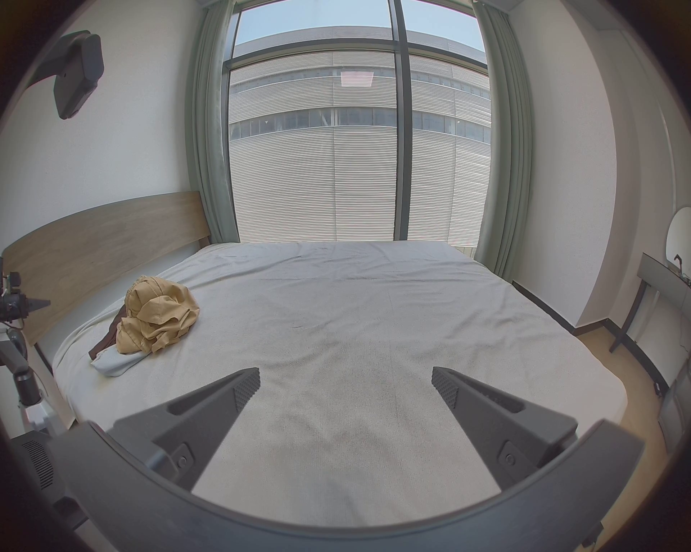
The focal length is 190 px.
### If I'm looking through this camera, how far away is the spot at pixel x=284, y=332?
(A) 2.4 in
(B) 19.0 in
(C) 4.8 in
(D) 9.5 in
B

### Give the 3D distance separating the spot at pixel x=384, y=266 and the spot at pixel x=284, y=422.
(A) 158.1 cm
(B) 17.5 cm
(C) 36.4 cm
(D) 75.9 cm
D

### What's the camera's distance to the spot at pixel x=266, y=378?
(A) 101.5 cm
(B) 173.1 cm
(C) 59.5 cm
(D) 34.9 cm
D

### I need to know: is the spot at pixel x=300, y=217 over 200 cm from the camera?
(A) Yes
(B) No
B

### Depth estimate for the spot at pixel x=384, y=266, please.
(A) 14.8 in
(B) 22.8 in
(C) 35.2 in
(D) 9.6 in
C

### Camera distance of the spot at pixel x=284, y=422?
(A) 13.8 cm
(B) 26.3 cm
B

